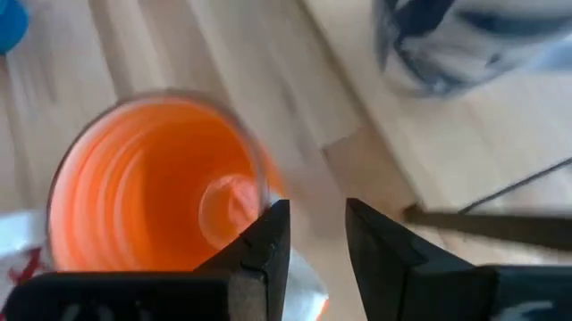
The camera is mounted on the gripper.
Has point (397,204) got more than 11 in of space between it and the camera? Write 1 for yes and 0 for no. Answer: 0
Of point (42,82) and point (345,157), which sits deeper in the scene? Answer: point (42,82)
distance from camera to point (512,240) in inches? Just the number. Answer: 3.2
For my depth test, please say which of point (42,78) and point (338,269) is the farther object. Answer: point (42,78)
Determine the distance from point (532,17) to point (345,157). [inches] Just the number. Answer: 5.2
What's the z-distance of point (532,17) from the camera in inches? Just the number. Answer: 3.3
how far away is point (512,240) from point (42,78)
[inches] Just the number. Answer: 13.6
